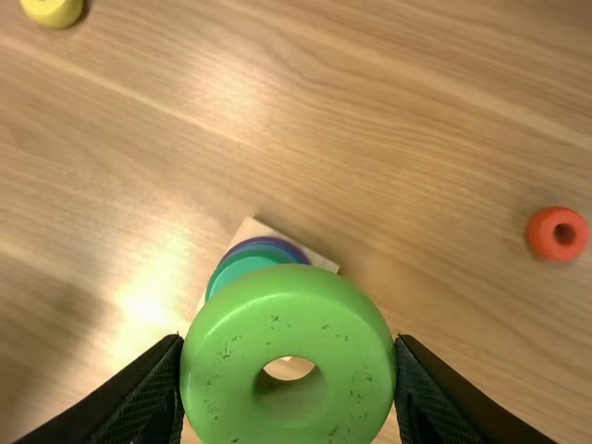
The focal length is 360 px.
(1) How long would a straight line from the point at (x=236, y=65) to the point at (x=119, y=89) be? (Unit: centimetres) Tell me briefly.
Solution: From the point at (x=236, y=65) to the point at (x=119, y=89) it is 10.4 centimetres.
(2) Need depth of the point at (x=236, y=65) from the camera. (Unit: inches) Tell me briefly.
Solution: The point at (x=236, y=65) has a depth from the camera of 12.1 inches.
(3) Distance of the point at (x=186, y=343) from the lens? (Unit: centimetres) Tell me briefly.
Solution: The estimated depth of the point at (x=186, y=343) from the camera is 8.6 centimetres.
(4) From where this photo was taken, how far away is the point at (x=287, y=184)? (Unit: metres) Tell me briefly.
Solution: The point at (x=287, y=184) has a depth from the camera of 0.301 metres.
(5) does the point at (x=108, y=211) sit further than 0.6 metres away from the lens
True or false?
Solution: False.
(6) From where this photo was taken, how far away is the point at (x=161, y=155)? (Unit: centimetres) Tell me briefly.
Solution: The point at (x=161, y=155) is at a depth of 30.6 centimetres.
